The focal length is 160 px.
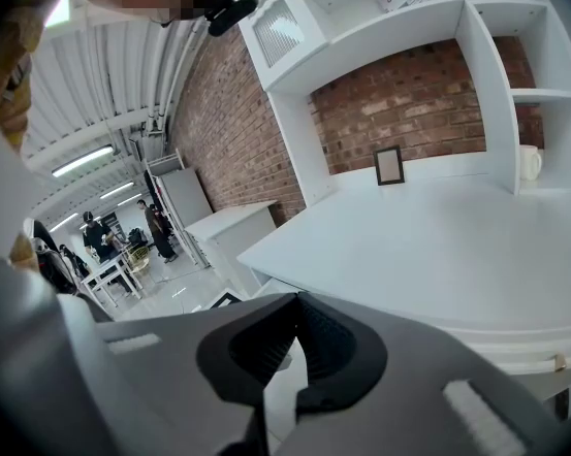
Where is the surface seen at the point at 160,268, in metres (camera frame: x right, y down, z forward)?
(-2.833, 0.965, 3.015)

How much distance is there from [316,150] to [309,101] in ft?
0.941

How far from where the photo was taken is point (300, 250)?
361mm

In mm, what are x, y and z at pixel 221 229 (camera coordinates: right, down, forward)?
(-398, 13, 937)

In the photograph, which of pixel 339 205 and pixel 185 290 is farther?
pixel 185 290

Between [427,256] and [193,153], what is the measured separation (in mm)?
2582

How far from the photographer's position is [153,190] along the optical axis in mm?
2512

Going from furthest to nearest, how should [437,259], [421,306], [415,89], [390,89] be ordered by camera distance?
[390,89] → [415,89] → [437,259] → [421,306]

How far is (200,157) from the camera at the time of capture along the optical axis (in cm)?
180.8

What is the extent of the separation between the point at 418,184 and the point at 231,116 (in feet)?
4.461

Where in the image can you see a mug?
(529, 163)

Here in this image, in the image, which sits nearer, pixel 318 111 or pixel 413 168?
pixel 413 168

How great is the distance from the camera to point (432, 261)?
0.573ft

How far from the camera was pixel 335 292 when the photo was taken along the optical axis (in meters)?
0.217

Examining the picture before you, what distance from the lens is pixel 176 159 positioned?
228.2 cm

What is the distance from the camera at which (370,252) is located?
0.259m

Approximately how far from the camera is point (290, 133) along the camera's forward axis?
54.2 cm

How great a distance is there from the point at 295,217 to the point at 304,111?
1.590 ft
